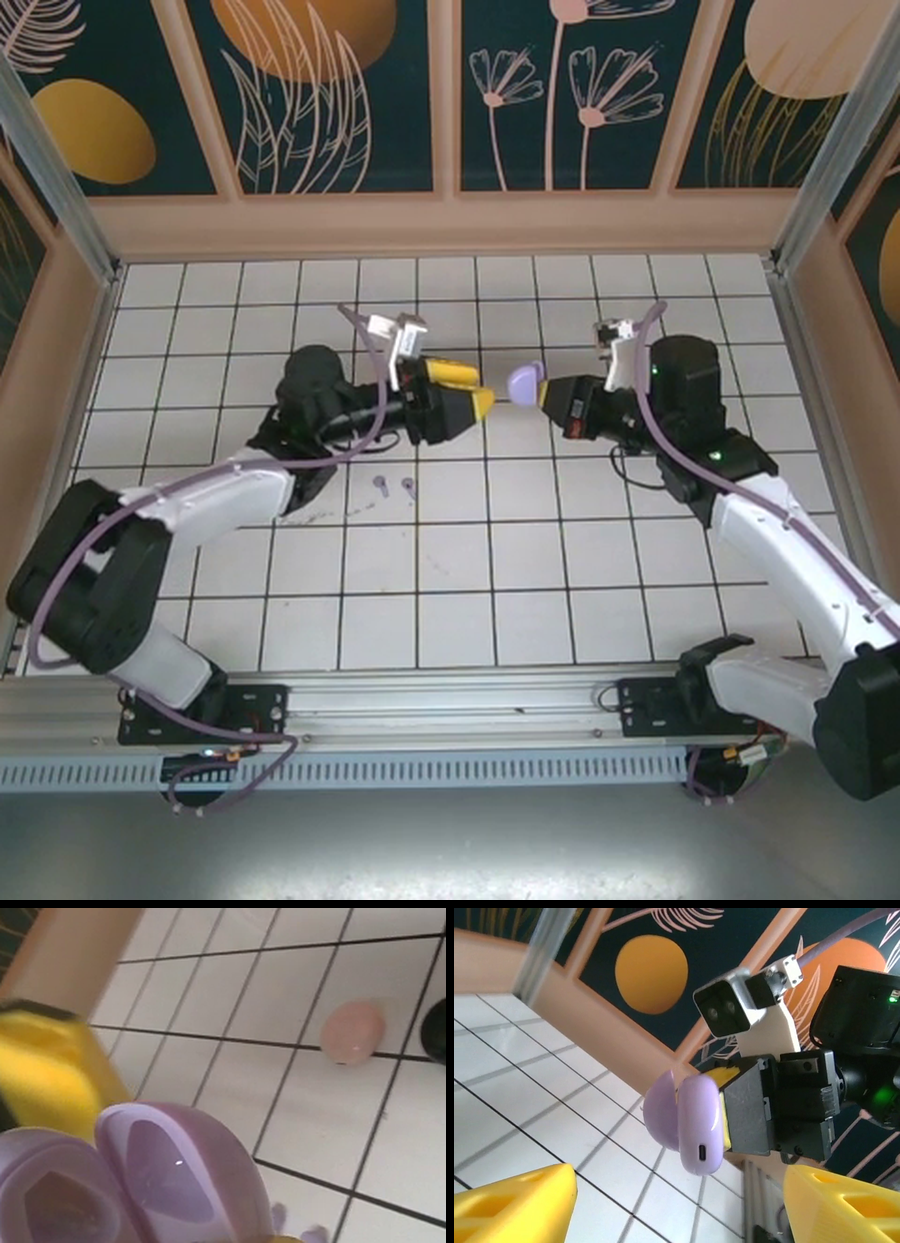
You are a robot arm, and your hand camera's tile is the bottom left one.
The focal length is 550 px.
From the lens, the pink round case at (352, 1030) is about 40cm away.
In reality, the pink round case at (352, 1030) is 5cm wide.
